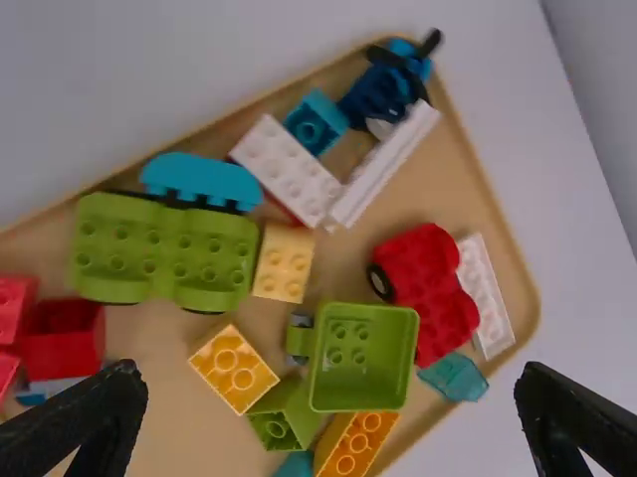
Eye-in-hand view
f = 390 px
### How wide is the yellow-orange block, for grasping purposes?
3.3 centimeters

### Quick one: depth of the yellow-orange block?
23.5 centimeters

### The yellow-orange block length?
4.9 centimeters

